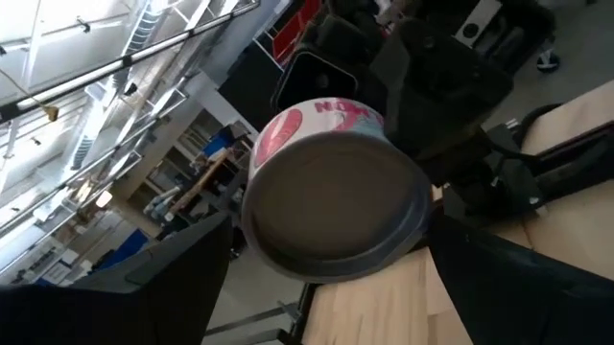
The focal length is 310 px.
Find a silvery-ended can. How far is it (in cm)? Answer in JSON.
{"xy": [338, 197], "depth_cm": 10.3}
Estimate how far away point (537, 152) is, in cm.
46.2
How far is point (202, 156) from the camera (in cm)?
467.6
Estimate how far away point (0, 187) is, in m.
3.963
